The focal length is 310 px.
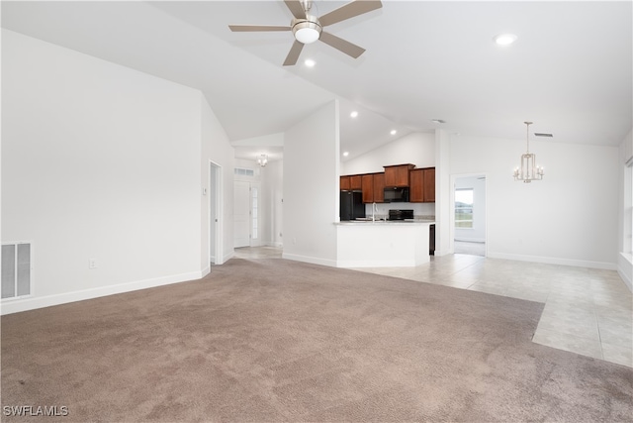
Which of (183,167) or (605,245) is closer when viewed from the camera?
(183,167)

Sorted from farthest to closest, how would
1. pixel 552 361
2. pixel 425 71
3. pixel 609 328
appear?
pixel 425 71 > pixel 609 328 > pixel 552 361

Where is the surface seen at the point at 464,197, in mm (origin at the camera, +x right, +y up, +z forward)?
(5745, 538, 12203)

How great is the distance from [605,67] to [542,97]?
1.03 meters

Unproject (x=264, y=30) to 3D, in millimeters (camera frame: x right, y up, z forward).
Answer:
(-439, 1531, 2656)

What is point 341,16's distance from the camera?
2.37 meters

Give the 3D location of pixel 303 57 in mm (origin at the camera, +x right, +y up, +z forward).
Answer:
(-176, 2019, 4137)

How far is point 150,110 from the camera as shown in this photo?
14.8 ft

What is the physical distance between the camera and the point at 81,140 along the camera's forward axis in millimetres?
3920

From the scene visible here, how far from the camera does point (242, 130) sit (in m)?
7.05

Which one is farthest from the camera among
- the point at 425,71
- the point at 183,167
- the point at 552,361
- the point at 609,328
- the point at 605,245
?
the point at 605,245

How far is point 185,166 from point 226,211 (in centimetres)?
233

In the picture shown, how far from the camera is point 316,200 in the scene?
6.63 metres

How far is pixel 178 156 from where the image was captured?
483 centimetres

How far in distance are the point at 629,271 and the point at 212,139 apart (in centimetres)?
706

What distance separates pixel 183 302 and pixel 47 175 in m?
2.15

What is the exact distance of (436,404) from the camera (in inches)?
73.7

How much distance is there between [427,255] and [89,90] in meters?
6.62

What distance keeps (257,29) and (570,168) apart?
683 cm

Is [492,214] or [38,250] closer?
[38,250]

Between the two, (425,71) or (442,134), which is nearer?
(425,71)

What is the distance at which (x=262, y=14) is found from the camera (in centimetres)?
311

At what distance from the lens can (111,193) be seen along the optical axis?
13.7 ft
